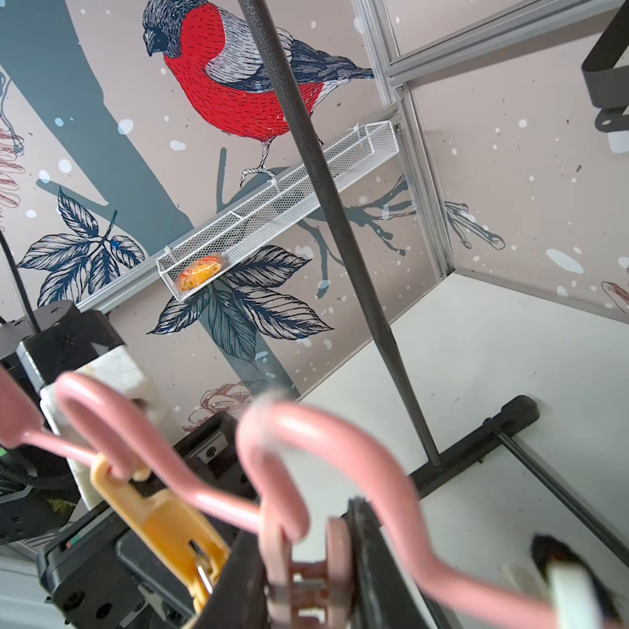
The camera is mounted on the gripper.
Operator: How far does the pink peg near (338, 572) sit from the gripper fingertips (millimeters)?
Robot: 20
